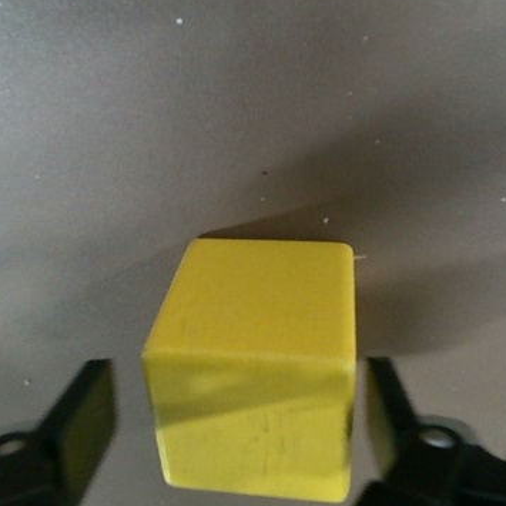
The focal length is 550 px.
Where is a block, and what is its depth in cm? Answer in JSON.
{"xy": [248, 355], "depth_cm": 13.9}
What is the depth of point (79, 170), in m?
0.174
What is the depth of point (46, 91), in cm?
16.3
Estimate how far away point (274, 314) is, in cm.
15.0
